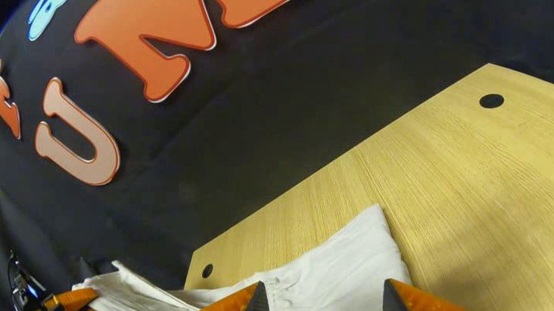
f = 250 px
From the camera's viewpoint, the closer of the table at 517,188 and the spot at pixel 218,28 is the table at 517,188.
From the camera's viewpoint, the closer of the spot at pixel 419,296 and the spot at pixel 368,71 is the spot at pixel 419,296.
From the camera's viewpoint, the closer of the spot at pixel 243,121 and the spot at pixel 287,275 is the spot at pixel 287,275.
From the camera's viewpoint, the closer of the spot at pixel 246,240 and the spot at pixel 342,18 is the spot at pixel 342,18.
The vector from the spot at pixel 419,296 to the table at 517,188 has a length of 24 centimeters.
